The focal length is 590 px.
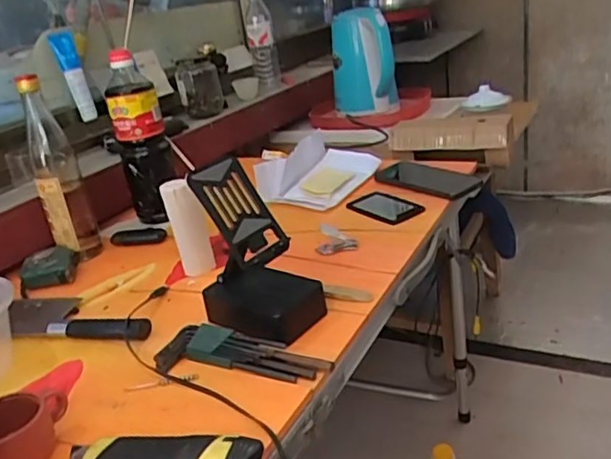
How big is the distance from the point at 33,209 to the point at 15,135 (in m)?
0.155

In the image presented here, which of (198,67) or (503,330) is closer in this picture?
(198,67)

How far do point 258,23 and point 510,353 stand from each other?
37.67 inches

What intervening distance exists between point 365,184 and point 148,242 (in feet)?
1.118

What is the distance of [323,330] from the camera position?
1.979 feet

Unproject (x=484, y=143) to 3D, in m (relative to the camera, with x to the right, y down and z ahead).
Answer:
(0.303, -0.146, 1.000)

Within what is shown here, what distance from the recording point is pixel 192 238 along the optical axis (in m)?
0.761

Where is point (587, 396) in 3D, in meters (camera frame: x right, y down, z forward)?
(0.569, 0.335, 1.181)

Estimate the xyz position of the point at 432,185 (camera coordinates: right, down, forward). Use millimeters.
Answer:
(189, -65, 878)

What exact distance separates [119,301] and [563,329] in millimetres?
1078

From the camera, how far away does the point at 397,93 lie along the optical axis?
134.4cm

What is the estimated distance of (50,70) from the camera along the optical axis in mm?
1052

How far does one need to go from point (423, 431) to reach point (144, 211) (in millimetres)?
677

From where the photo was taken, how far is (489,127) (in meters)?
0.961

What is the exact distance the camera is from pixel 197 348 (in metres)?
0.601

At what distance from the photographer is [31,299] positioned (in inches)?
29.92

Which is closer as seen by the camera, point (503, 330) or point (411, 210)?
point (411, 210)

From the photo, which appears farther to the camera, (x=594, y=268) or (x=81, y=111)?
(x=594, y=268)

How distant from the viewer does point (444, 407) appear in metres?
1.174

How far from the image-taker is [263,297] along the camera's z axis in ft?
1.982

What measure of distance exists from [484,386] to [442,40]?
732 millimetres

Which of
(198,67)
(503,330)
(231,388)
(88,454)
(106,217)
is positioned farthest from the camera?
(503,330)

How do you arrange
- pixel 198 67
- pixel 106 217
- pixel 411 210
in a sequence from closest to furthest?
pixel 411 210
pixel 106 217
pixel 198 67
